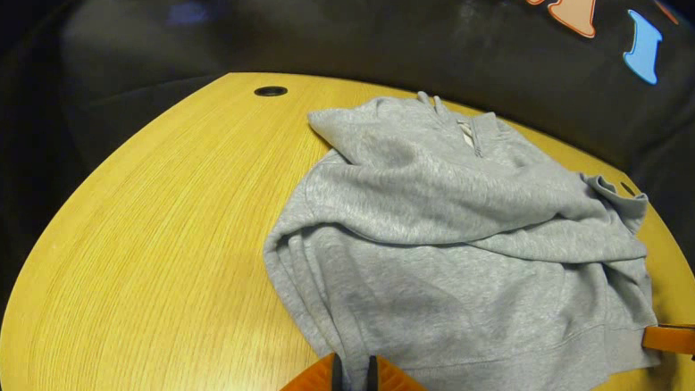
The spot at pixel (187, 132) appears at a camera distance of 30.7 centimetres.
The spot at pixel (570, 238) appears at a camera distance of 19.8 centimetres.
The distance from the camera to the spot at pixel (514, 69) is 42.6 centimetres.
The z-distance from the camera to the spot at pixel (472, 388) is 10.7 centimetres.
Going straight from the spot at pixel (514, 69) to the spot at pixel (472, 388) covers 56.6 centimetres.
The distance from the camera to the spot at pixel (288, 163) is 27.3 centimetres.
